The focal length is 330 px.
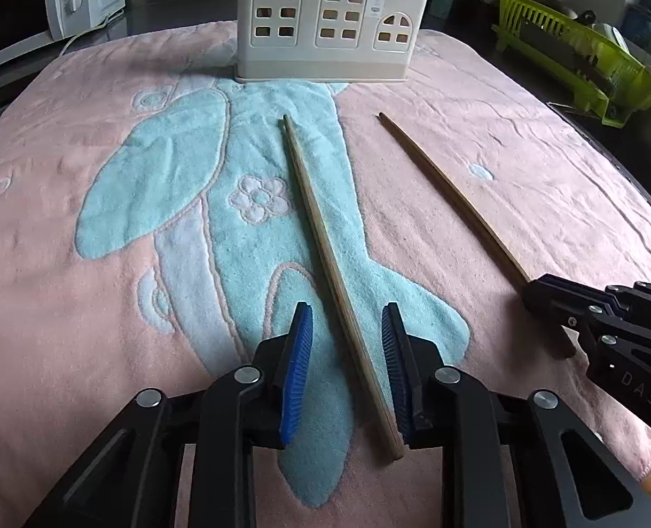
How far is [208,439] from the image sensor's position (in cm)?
5.9

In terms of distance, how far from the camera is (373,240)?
0.18 meters

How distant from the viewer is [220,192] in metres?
0.19

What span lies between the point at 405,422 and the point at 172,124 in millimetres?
258

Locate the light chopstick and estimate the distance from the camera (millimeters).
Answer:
[329, 268], 166 millimeters

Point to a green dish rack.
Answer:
(574,48)

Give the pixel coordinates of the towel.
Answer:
(51, 289)

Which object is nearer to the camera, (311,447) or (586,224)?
(311,447)

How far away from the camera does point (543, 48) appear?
512mm

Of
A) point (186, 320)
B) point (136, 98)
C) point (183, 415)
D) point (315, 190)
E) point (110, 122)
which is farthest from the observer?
point (136, 98)

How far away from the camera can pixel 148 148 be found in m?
0.21

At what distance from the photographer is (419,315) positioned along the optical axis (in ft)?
0.52

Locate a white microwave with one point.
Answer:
(35,12)

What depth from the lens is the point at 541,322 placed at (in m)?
0.16

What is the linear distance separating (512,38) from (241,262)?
87.4 cm

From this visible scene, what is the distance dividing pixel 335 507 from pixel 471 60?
1.999ft

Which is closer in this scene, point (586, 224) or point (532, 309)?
point (532, 309)

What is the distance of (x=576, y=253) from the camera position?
0.20 m

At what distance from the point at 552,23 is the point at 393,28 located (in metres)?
0.57

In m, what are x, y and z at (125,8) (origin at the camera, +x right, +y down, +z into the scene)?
(-0.629, -0.734, 0.623)

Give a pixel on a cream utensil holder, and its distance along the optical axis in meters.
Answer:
(327, 20), 0.246 meters

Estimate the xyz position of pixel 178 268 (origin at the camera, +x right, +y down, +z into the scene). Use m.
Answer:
(-0.075, 0.003, 0.157)
